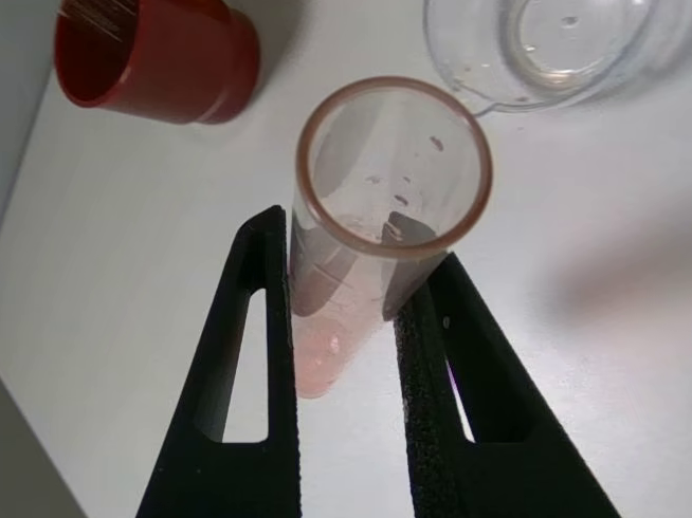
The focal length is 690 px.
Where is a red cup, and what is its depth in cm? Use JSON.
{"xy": [157, 47], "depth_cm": 33.7}
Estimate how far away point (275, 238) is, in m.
0.122
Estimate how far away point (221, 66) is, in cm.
37.3
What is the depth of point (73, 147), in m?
0.529
